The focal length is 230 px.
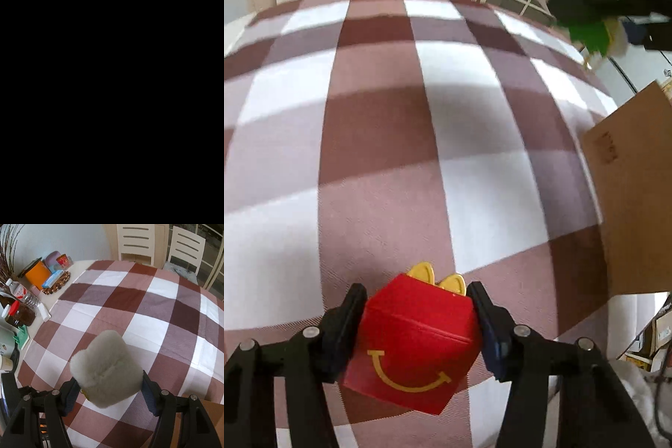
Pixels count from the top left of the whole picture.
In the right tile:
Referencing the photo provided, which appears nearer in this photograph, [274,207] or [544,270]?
[274,207]

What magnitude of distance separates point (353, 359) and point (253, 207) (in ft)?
0.457

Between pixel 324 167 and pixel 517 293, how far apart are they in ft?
0.619

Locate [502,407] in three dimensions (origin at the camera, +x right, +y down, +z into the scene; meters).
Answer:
(0.057, 0.168, 0.158)

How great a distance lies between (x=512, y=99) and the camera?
0.243 metres

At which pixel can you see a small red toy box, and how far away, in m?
(412, 351), 0.081 m

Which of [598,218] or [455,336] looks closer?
[455,336]

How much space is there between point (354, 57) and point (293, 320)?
10.22 inches

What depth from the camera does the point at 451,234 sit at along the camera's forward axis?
17.7 centimetres

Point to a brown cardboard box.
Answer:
[645, 203]

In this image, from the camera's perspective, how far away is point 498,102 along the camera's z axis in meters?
0.233

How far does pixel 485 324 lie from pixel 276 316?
142 mm

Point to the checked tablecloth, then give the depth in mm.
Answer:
[378,136], 175 mm

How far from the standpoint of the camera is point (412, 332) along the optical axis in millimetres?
82

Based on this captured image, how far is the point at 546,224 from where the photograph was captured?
0.214 meters

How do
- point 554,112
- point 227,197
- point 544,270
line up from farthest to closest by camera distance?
point 554,112 > point 544,270 > point 227,197

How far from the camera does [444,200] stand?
0.181 meters

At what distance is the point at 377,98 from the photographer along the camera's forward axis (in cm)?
18.3

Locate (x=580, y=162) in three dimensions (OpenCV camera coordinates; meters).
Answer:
(0.181, -0.081, 0.263)

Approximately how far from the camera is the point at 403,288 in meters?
0.101
